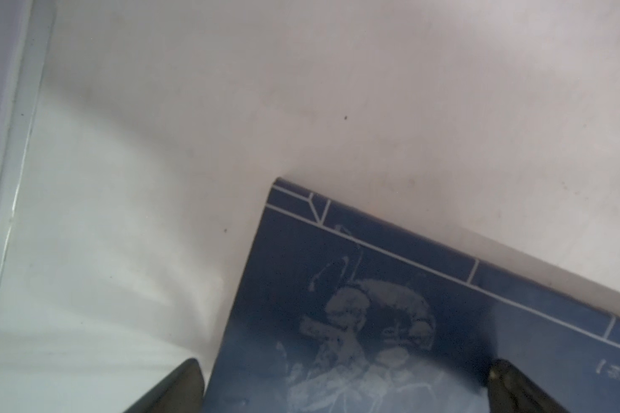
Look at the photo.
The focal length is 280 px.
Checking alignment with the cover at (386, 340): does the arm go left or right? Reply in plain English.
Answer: Right, that's it.
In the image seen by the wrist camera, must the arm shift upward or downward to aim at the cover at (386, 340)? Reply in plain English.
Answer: Needs to go up.
